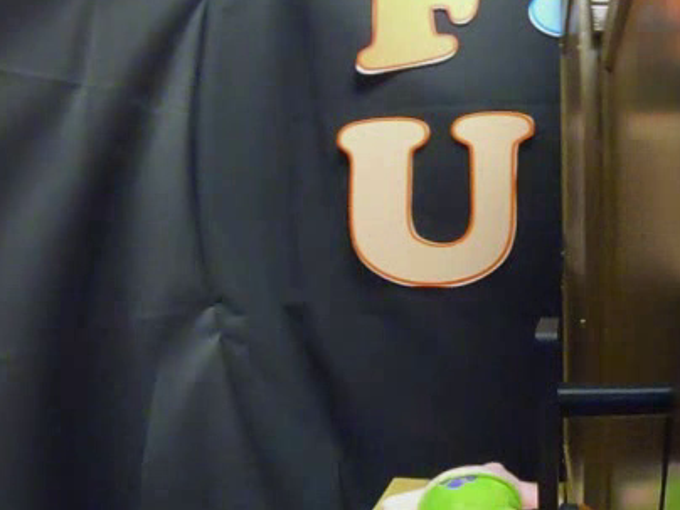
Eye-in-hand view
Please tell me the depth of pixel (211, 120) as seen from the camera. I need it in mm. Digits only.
947
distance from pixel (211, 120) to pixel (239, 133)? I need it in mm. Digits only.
63
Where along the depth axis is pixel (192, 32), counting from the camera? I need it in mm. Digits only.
932
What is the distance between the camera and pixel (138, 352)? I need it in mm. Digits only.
787
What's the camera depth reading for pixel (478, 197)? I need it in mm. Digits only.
861
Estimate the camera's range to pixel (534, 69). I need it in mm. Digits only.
819
